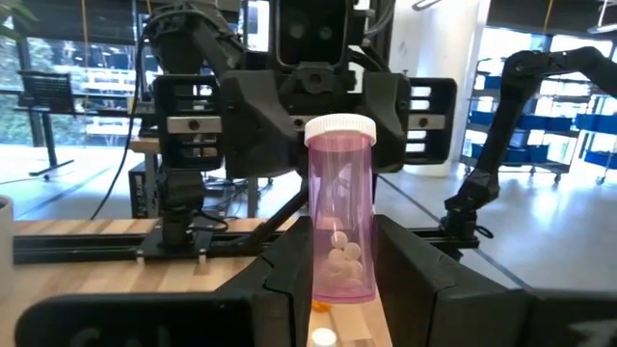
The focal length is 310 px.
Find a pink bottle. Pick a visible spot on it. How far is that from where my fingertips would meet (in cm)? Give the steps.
Where the fingertips would meet: pixel (340, 231), depth: about 11.0 cm
Pink bottle: pixel (339, 133), depth: about 10.8 cm
Forward = object depth - fingertip depth = 10.8 - 11.0 = -0.2 cm
Right of the fingertips: about 0.0 cm
Down from the fingertips: about -3.4 cm
Total distance = sqrt(forward^2 + right^2 + down^2) = sqrt((-0.2)^2 + 0.0^2 + (-3.4)^2) = 3.4 cm
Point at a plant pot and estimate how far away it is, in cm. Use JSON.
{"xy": [7, 226], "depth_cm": 44.2}
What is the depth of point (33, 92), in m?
3.288
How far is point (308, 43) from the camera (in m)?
0.195
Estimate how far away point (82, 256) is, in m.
0.559
